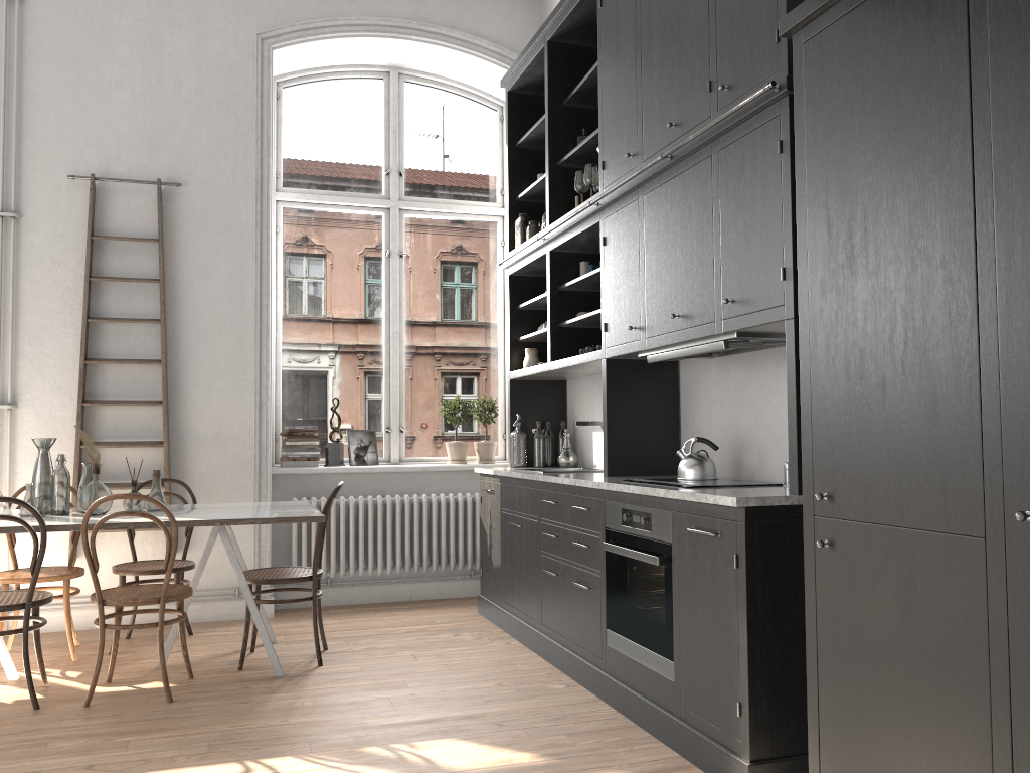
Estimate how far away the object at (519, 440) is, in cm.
584.6
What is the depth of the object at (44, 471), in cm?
453.3
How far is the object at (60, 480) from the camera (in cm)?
445.4
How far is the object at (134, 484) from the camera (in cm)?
454.7
